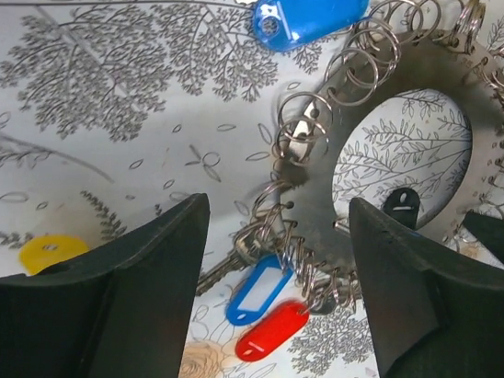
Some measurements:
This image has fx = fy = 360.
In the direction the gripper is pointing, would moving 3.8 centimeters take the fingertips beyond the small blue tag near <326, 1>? no
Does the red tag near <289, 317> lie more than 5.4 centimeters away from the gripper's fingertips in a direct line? yes
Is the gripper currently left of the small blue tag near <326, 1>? yes
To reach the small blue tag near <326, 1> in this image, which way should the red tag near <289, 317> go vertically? up
